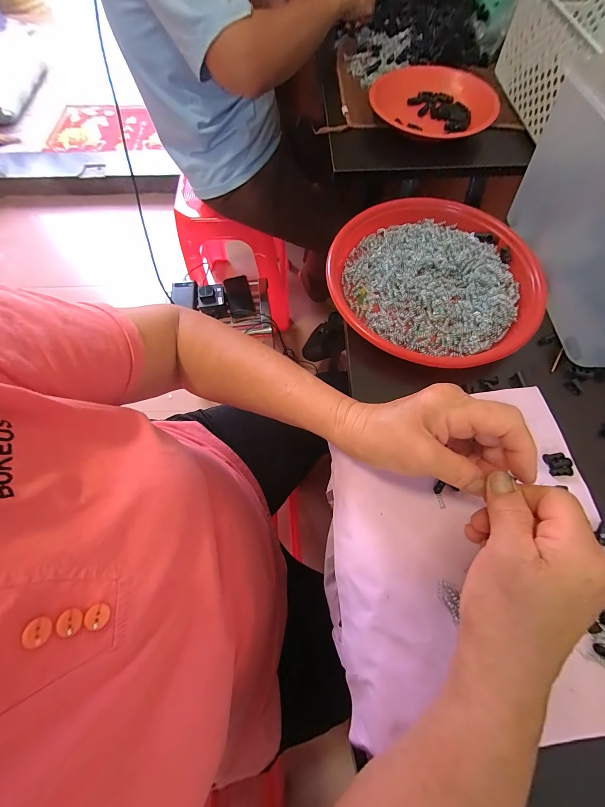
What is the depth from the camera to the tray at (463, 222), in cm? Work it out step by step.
Edge pixels: (326, 283), (546, 283)
True size across the line of sight ≈ 25.6 cm
Size in pixels = 546 − 326 = 220 px
Focal length ≈ 300 px
Distance = focal length × true size ÷ size in pixels = 300 × 25.6 ÷ 220 = 34.9 cm
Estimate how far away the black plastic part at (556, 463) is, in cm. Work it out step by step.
Edge pixels: (543, 461), (572, 461)
True size across the line of sight ≈ 2.7 cm
Size in pixels = 572 − 543 = 29 px
Distance = focal length × true size ÷ size in pixels = 300 × 2.7 ÷ 29 = 27.9 cm
